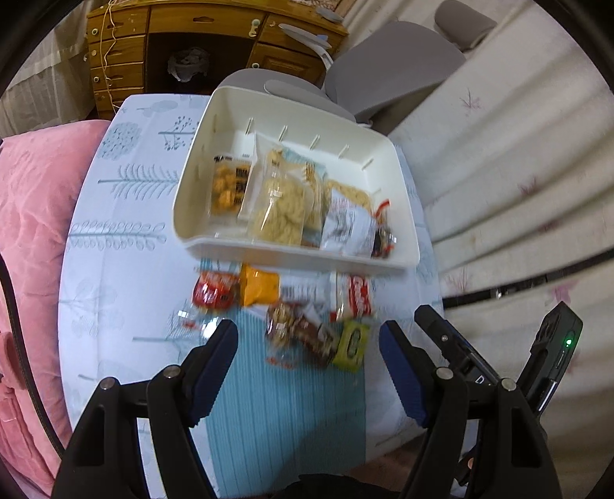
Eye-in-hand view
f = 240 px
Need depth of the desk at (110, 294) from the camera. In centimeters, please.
22 centimeters.
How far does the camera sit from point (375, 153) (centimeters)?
42 centimeters.
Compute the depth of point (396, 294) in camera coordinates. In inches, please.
15 inches.
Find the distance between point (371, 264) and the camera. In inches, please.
11 inches.
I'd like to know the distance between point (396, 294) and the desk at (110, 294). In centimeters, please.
43 centimeters.
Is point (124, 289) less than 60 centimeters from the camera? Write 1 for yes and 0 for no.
1
